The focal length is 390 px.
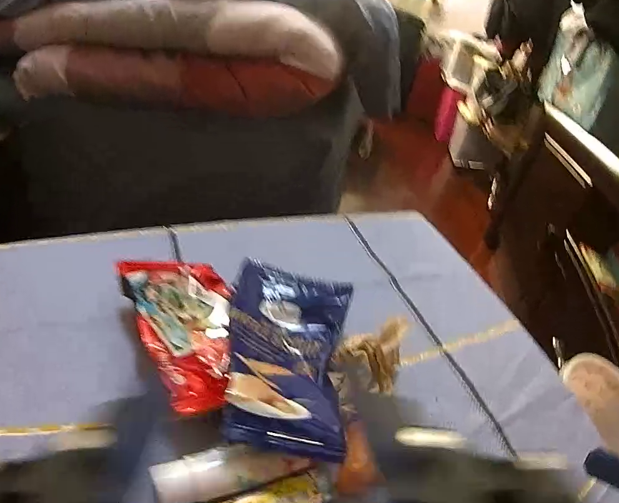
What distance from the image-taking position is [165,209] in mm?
572

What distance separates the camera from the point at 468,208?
1719 mm

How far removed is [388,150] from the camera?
199.4cm

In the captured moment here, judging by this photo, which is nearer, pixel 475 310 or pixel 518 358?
pixel 518 358

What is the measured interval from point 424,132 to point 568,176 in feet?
5.243

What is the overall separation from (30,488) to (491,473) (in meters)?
0.098

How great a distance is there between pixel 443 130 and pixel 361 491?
2490 mm

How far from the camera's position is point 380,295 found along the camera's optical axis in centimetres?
29.4

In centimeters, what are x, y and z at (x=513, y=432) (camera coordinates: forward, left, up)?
(21.8, -14.5, -12.1)

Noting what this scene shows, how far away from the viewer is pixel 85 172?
0.563 m

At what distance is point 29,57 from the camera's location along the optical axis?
469 mm

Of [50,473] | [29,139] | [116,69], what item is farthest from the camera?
[29,139]

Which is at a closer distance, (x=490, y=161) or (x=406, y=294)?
(x=406, y=294)

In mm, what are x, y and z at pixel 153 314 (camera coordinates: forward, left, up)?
(196, 85, -35)

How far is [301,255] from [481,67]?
1910mm

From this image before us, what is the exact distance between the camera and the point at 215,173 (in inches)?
21.08

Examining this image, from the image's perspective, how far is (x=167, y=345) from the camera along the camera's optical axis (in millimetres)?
184
